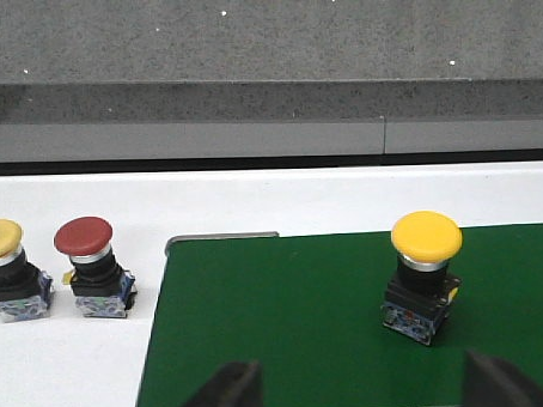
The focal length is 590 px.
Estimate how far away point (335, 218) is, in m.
0.545
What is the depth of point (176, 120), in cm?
55.8
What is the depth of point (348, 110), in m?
0.560
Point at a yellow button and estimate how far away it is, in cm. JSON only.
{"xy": [426, 236], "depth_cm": 31.1}
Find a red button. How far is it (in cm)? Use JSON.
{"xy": [84, 236], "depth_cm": 41.2}
